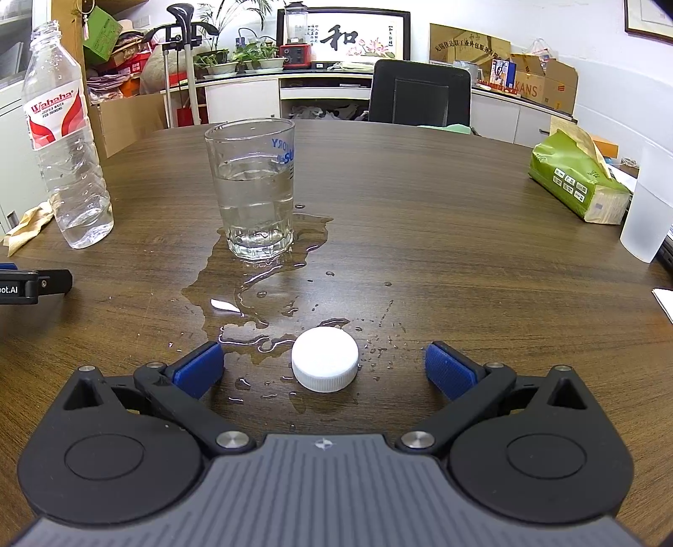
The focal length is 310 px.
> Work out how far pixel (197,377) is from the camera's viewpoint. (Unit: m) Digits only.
0.103
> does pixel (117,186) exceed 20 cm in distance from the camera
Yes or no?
yes
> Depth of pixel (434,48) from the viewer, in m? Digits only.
1.575
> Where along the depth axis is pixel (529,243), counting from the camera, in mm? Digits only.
247
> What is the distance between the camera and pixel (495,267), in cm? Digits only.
21.9
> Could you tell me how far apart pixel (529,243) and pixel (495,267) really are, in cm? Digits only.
6.7
